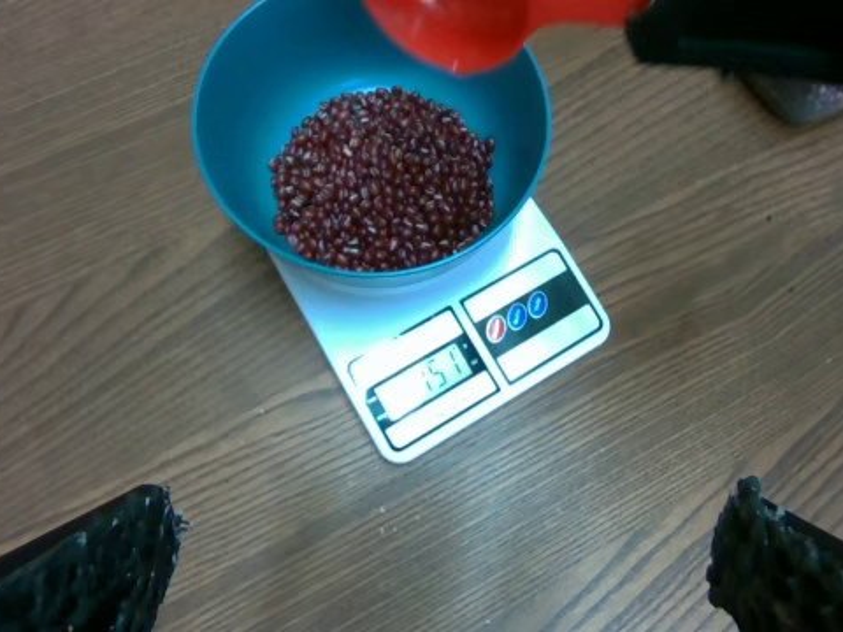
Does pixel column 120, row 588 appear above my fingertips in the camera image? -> No
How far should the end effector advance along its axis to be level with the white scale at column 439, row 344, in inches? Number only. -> 8.3
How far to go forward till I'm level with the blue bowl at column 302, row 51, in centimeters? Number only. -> 27.4
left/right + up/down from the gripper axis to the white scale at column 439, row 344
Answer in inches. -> 0.3 to the left / 3.3 down
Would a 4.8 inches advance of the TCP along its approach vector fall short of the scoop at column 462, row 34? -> Yes
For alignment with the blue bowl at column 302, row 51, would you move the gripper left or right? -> left
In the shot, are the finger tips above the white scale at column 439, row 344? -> No
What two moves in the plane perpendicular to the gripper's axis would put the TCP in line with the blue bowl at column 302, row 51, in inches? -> 3.3 to the left / 2.6 up
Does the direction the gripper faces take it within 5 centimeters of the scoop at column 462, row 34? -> No
